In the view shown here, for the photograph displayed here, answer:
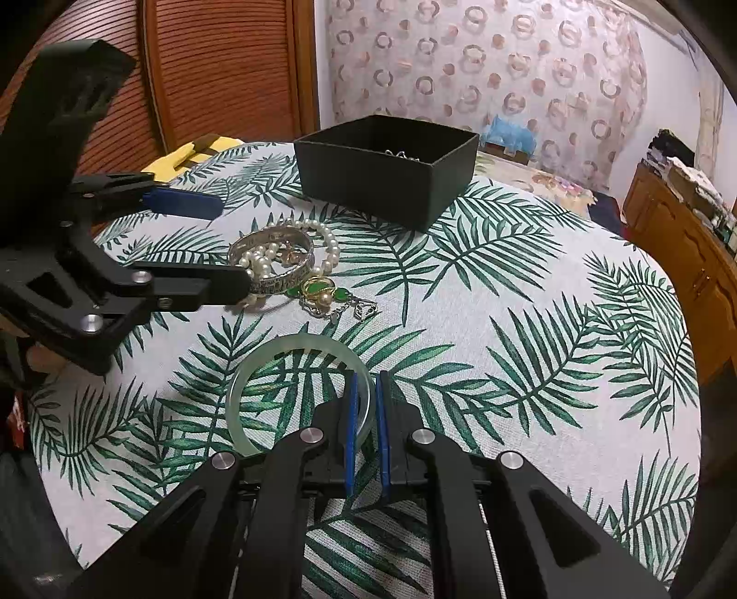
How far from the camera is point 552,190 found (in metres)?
0.924

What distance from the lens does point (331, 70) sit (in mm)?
1639

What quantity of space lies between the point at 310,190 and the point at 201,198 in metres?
0.109

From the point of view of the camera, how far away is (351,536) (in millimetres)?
87

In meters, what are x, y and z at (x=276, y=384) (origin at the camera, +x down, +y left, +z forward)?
(0.037, 0.045, 0.133)

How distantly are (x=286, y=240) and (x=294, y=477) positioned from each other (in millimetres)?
168

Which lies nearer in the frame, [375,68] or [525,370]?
[525,370]

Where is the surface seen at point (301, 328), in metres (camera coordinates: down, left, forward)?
(0.010, 0.036, 0.154)

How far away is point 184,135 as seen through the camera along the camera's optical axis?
68.5 cm

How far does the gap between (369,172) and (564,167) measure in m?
2.059

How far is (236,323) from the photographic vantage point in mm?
156

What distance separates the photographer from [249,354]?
5.49 inches

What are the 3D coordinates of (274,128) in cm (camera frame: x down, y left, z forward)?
(-83.6, 42.6, 105.7)

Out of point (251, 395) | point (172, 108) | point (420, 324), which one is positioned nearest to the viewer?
point (251, 395)

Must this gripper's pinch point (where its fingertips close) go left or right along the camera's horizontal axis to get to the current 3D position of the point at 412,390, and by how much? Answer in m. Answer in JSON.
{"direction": "right", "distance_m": 0.020}

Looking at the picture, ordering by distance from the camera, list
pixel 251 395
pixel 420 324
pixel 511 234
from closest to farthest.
pixel 251 395 < pixel 420 324 < pixel 511 234

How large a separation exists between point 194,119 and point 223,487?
110.8 cm

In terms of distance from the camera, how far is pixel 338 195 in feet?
0.749

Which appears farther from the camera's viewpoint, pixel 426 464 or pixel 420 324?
pixel 420 324

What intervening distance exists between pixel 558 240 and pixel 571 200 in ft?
3.403

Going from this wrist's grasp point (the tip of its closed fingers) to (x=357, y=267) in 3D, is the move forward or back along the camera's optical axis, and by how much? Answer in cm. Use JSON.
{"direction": "forward", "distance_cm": 5.5}

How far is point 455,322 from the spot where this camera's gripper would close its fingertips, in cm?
6.2

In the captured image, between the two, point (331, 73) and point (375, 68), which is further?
point (331, 73)

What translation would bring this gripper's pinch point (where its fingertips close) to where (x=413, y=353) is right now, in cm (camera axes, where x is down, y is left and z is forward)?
(-1.5, -2.3, 1.3)

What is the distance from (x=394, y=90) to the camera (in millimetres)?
1619

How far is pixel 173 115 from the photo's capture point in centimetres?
60.2
